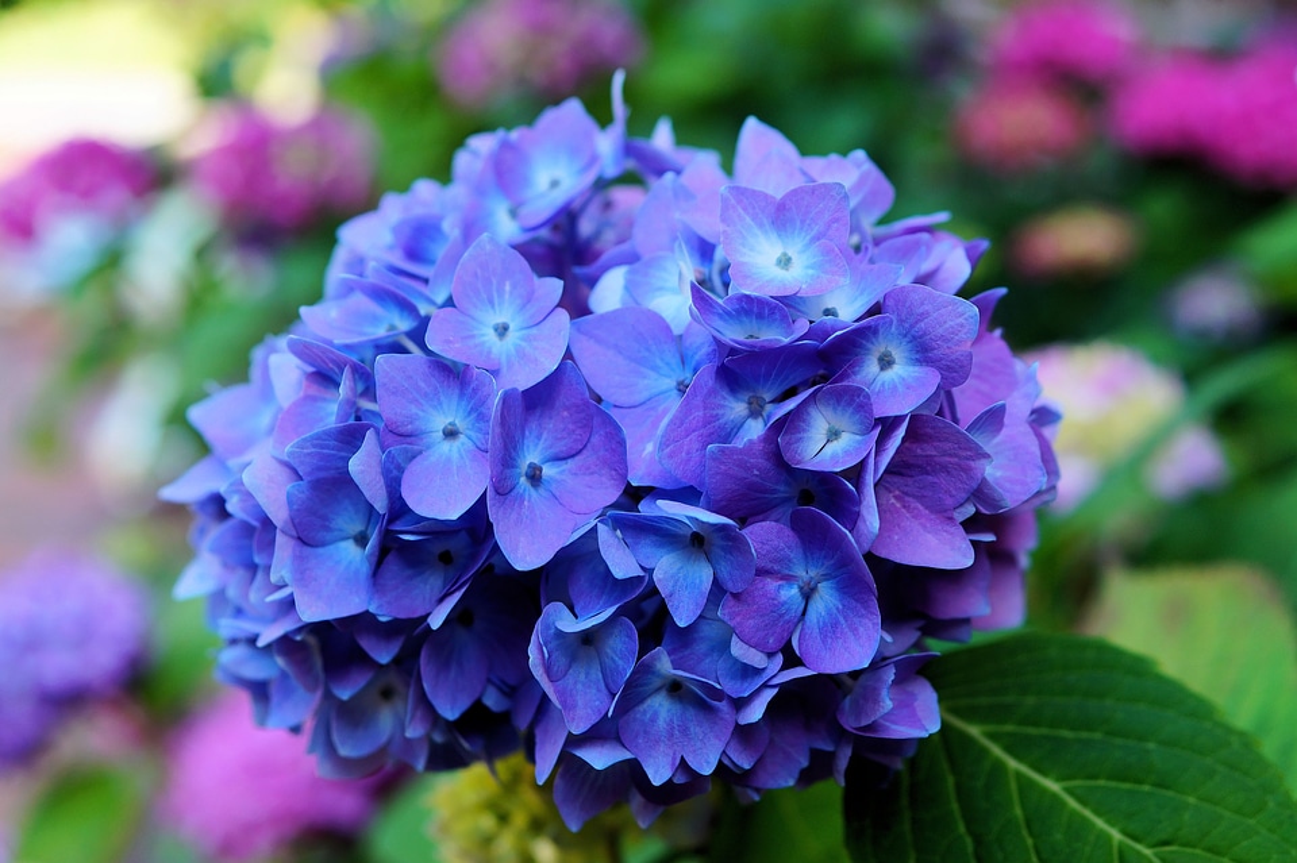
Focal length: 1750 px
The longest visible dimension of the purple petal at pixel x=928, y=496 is 0.03 meters.
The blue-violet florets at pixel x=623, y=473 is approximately 0.17 meters in width.
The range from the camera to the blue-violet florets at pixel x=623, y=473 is 0.33 meters.
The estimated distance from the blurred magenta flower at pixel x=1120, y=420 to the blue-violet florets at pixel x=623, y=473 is 0.35 meters.
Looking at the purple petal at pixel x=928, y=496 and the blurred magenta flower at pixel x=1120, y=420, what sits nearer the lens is the purple petal.
